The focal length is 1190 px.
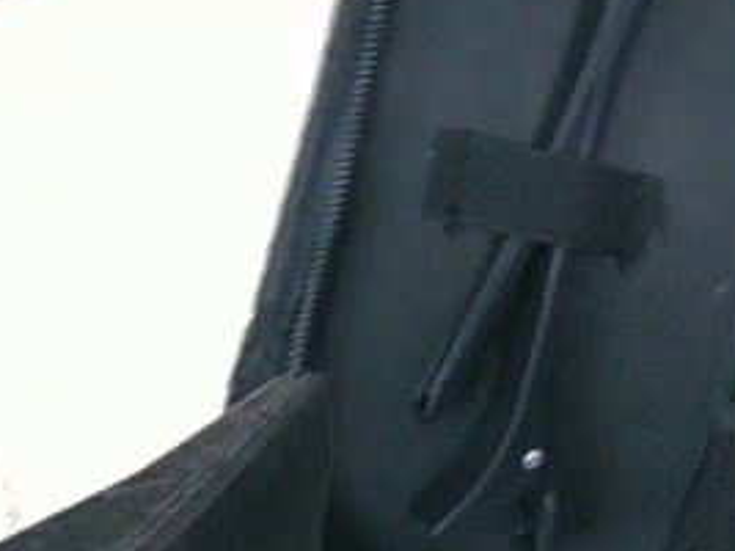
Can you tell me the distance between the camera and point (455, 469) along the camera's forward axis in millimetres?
220

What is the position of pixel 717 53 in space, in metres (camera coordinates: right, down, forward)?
(0.066, -0.042, 0.214)

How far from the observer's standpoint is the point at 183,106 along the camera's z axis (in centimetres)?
25.6

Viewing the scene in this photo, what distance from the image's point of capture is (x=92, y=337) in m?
0.263

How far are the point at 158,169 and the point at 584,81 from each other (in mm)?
95

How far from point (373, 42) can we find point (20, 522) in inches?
5.11

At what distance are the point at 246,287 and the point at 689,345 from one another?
0.092m

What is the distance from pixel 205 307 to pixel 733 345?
10.9cm

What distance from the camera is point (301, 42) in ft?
0.814

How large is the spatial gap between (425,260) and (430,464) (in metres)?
0.038

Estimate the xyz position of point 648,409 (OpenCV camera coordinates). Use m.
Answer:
(0.053, 0.025, 0.218)

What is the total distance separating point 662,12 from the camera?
21.4cm

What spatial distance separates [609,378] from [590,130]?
4.6 cm

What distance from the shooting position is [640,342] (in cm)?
21.7

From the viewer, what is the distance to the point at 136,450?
261mm

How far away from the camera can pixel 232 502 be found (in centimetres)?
10.9

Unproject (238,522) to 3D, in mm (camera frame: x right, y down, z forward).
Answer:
(-11, 22, 111)

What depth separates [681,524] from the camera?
0.719ft
